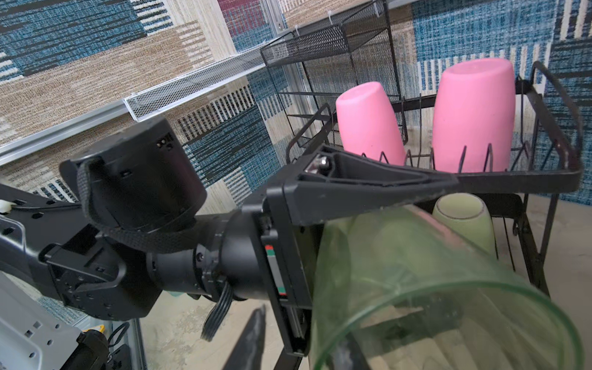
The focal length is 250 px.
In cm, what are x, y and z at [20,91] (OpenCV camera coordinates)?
(-56.1, -17.6, 50.3)

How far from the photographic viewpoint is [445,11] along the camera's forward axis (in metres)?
0.460

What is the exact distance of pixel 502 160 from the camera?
26.2cm

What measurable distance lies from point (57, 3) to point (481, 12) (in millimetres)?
815

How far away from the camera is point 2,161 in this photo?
492mm

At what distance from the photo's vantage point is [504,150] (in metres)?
0.259

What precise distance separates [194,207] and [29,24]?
643mm

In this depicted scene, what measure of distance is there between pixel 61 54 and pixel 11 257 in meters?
0.541

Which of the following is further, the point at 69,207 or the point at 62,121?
the point at 62,121

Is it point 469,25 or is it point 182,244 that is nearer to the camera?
point 182,244

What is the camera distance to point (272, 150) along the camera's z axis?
35.24 inches

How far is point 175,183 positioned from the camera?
156 millimetres

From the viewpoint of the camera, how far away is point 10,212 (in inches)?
7.54

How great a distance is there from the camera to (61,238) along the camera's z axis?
186mm

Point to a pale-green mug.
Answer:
[459, 220]

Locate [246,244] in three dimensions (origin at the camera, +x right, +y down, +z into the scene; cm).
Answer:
(-3.2, 3.5, 15.7)

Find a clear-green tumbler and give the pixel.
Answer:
(424, 289)

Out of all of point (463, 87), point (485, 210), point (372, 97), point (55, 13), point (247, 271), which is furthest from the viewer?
point (55, 13)

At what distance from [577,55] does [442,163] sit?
30.4 centimetres

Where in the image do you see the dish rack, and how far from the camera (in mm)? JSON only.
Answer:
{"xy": [520, 172], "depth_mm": 200}
